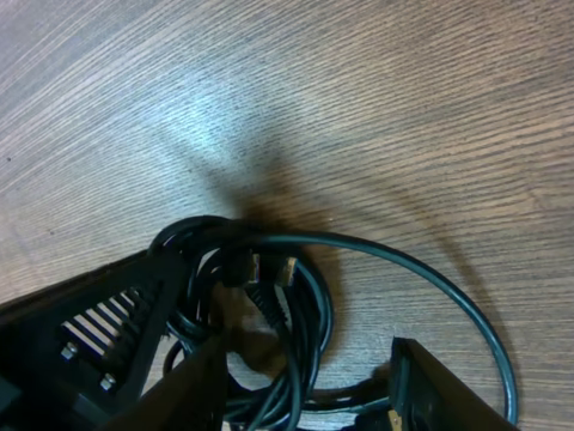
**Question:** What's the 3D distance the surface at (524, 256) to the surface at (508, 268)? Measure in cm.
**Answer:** 0.8 centimetres

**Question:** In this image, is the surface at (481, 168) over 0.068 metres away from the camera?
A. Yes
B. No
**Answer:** A

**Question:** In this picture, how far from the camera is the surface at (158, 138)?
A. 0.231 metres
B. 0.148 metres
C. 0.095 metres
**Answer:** A

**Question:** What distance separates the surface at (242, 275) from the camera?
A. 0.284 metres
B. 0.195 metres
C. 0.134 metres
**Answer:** B

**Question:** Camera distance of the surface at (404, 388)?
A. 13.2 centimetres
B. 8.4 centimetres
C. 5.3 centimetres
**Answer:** B

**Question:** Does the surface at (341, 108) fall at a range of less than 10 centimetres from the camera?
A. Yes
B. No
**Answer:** B

